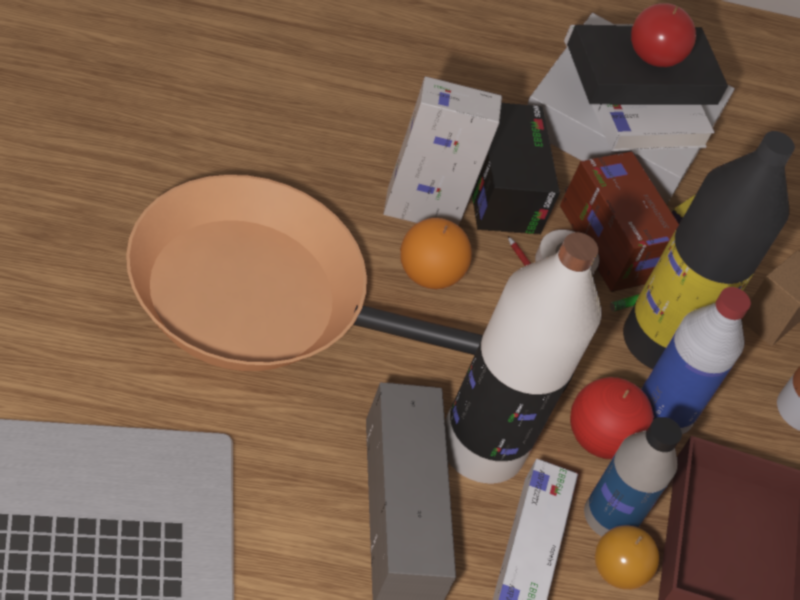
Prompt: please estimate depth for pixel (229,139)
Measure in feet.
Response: 5.8

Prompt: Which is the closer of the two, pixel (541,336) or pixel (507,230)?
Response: pixel (541,336)

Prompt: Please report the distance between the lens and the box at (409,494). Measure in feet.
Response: 4.8

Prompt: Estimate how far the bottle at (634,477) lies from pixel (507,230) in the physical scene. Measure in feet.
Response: 1.3

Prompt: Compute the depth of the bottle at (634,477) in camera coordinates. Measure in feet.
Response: 4.8

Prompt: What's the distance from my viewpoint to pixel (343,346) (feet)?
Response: 5.3

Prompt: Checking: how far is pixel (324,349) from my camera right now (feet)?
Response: 5.3

